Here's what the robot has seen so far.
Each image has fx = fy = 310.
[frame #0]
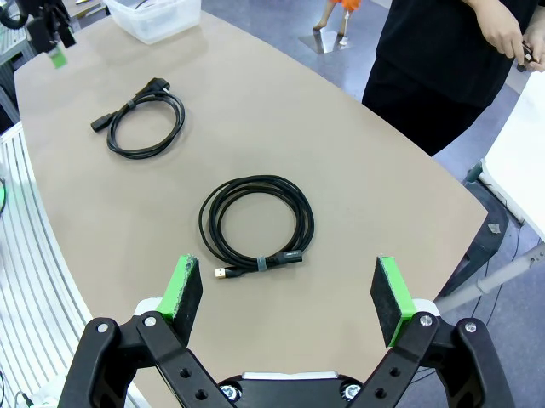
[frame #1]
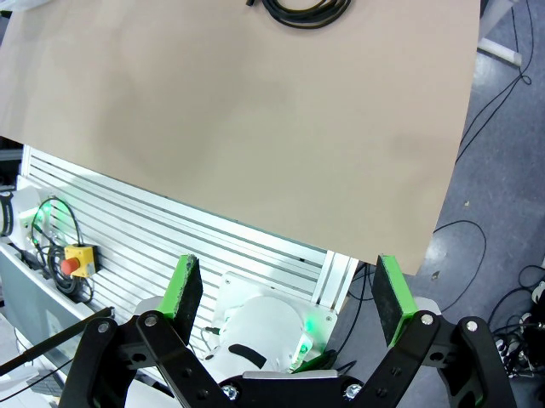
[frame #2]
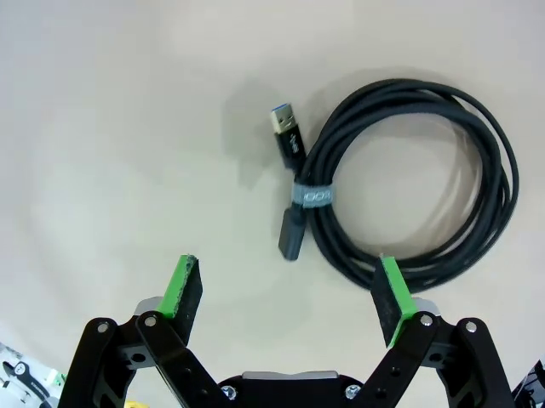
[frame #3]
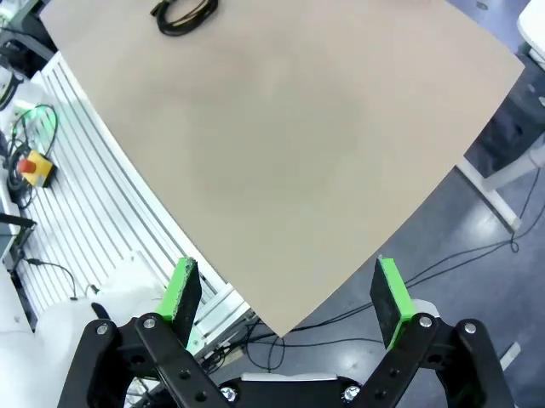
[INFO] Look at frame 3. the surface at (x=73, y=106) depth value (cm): 71.2
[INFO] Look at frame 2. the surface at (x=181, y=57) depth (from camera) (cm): 15.8
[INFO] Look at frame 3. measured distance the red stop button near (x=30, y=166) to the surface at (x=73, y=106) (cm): 21.5
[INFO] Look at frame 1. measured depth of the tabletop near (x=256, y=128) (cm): 40.6
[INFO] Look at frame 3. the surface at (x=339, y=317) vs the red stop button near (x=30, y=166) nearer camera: red stop button near (x=30, y=166)
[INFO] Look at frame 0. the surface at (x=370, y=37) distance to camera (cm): 237.0
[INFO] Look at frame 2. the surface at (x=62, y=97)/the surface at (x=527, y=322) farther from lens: surface at (x=527, y=322)
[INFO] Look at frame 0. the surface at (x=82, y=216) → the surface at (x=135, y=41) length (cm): 54.0
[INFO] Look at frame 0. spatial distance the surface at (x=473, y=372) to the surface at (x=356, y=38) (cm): 284.5
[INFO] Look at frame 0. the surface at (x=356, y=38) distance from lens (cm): 234.6
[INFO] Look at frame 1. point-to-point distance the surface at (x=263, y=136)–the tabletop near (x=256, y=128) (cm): 1.5
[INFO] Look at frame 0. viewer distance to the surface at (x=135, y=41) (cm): 68.7
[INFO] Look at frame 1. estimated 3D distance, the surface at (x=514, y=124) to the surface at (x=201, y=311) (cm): 139.2
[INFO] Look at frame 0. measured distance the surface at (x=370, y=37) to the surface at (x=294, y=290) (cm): 271.7
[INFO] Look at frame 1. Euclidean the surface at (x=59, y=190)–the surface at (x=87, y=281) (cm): 27.4
